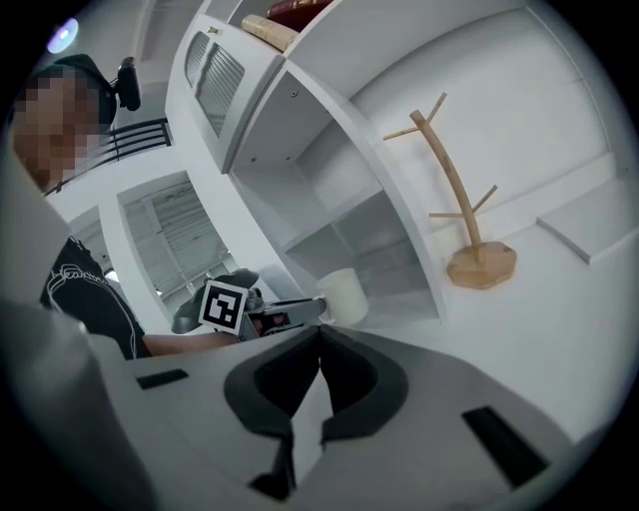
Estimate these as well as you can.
Question: The shelf at (330,239) nearer to the lens than the point at (250,337)?
Answer: No

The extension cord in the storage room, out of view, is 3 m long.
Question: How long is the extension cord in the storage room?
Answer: 3 m

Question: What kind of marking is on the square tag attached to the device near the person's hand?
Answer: It has a blocky black-and-white pattern, like a fiducial marker.

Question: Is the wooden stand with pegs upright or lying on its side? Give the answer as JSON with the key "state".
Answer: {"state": "upright"}

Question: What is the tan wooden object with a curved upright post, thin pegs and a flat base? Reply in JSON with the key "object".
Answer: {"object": "peg stand"}

Question: How far do you reckon the point at (399,306) is from the shelf at (330,239)?
Answer: 28.0cm

Question: depth from camera for the point at (302,184)
Answer: 47.1cm

Question: Tell me the distance between the camera and the cup at (344,295).
Answer: 26.2cm

